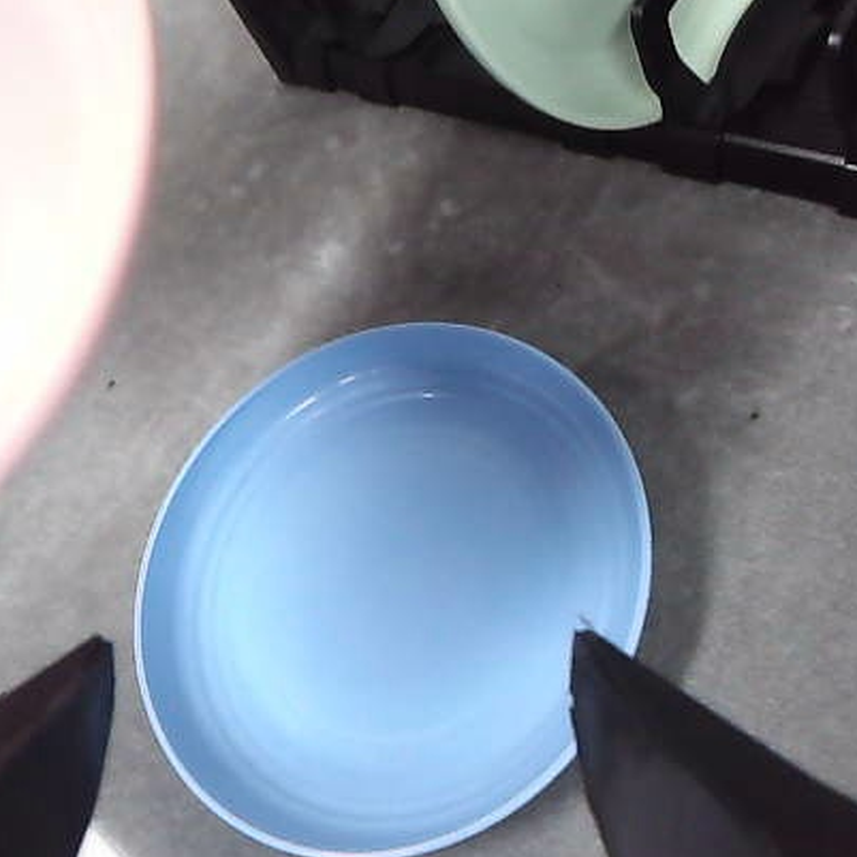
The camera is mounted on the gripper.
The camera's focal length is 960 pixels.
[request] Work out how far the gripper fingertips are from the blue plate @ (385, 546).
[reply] Approx. 9.6 inches
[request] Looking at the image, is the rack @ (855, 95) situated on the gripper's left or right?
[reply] Right
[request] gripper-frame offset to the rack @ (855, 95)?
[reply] Right by 6.7 inches, up by 2.4 inches, forward by 9.3 inches
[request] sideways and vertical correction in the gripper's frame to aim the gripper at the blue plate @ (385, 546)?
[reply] Right by 0.7 inches, down by 3.9 inches
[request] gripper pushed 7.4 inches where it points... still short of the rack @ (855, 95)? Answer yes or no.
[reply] Yes
